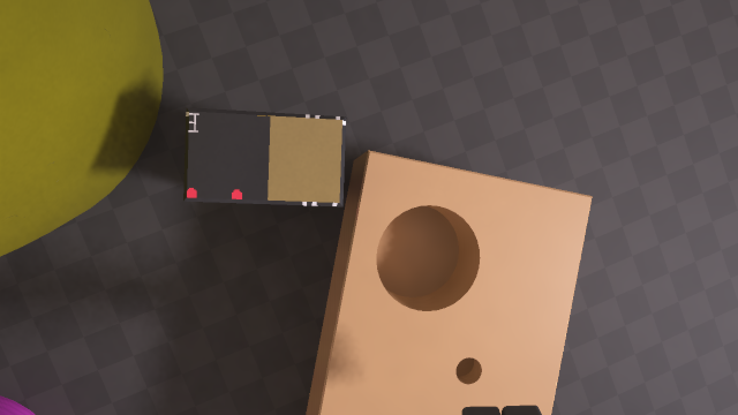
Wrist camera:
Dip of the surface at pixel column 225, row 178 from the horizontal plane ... 0 degrees
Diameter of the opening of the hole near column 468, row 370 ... 0.007 metres
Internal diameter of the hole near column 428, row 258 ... 0.029 metres
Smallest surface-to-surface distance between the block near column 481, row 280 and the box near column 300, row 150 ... 0.006 metres
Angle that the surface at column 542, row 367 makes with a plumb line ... 90 degrees
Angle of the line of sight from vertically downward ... 8 degrees
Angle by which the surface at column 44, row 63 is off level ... 87 degrees
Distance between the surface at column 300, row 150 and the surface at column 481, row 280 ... 0.066 metres
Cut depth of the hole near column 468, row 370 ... 0.006 metres
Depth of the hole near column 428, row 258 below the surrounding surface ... 0.018 metres
